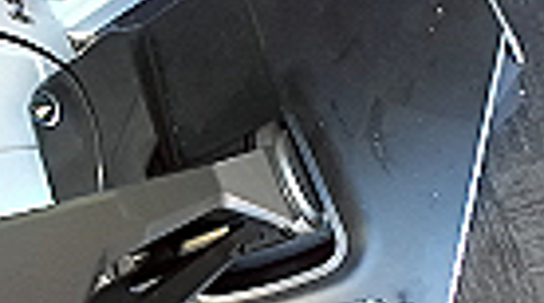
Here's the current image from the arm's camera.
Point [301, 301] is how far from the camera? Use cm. Around 40.7 cm.
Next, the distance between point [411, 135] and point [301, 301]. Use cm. 23.1 cm
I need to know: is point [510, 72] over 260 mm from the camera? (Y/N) Y
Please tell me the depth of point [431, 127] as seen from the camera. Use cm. The depth is 36.9 cm.
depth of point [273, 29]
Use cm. Estimated at 43.5 cm.
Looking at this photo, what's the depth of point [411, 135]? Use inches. Approximately 14.8 in.
